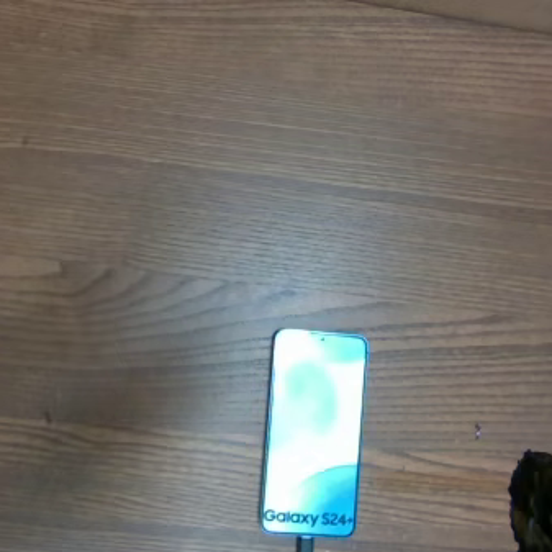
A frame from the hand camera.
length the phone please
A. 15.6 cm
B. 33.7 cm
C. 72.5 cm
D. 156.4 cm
A
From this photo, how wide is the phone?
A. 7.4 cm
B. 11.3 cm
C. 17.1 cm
A
